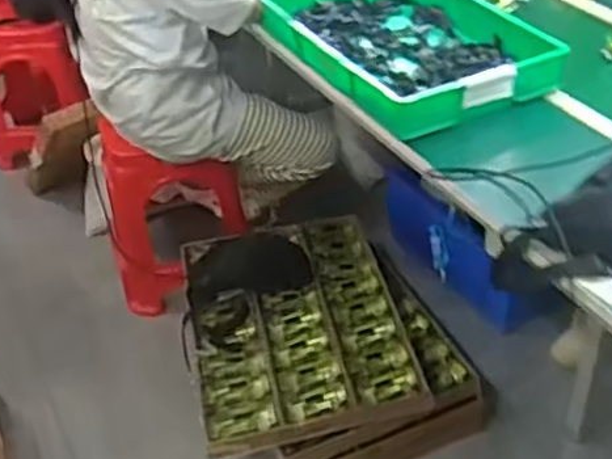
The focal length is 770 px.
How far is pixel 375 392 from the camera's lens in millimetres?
1613

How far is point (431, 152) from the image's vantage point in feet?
4.66

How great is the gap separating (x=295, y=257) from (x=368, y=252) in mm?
206

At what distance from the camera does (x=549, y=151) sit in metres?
1.33

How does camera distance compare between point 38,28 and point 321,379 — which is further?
point 38,28

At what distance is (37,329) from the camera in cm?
210.9

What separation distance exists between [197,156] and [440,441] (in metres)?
0.85

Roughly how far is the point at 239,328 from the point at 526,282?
0.87 meters

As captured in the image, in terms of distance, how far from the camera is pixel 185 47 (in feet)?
5.88

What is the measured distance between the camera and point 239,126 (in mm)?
1869

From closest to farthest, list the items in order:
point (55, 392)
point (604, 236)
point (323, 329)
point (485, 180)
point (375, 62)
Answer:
point (604, 236) < point (485, 180) < point (375, 62) < point (323, 329) < point (55, 392)

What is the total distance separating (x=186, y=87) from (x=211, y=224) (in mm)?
1000

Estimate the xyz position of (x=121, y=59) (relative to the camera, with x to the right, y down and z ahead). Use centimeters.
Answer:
(-39.7, -36.9, 177.3)

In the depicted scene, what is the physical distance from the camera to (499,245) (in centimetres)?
113.0

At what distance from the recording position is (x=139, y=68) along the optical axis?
175.9 centimetres

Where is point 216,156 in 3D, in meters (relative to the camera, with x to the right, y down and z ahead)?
(-0.206, -0.170, 1.876)

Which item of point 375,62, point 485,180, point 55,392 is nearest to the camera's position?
point 485,180

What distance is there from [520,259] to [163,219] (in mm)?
1773

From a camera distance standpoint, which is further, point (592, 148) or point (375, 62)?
point (375, 62)

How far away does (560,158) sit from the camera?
1.32m

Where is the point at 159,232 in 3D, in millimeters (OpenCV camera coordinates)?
(-484, 13, 2670)

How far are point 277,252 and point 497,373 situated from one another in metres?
0.64

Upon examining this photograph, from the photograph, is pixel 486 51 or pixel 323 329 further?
pixel 323 329
